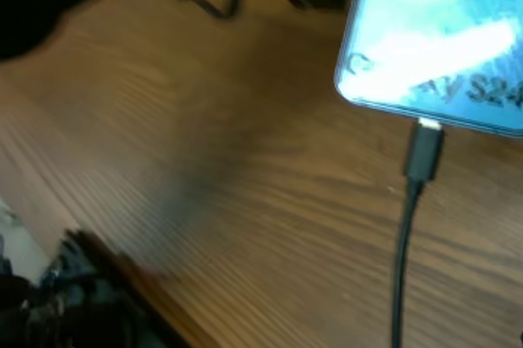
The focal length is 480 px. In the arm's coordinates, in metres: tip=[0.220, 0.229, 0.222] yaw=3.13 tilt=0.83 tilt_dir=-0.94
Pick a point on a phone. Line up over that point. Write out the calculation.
Phone: pixel (459, 27)
Spot straight below the gripper: (512, 276)
Gap right in the picture ≈ 0.016 m, after correcting for the viewing angle (in raw pixels, the point is left of the landing spot)
Gap up in the picture ≈ 0.093 m
Picture right, in the arm's axes = (cos(yaw), sin(yaw)) = (cos(3.13), sin(3.13)) = (-1.000, 0.012)
Picture up, in the arm's axes = (-sin(yaw), cos(yaw)) = (-0.012, -1.000)
Move = gap right * picture right + gap up * picture up = 0.016 * (-1.000, 0.012) + 0.093 * (-0.012, -1.000) = (-0.017, -0.093) m
Goal = tip + move = (0.220, 0.229) + (-0.017, -0.093) = (0.203, 0.136) m
Length of the move = sqrt((-0.017)^2 + (-0.093)^2) = 0.095 m
Already lined up (within 0.02 m)? 0.095 >= 0.02, so no
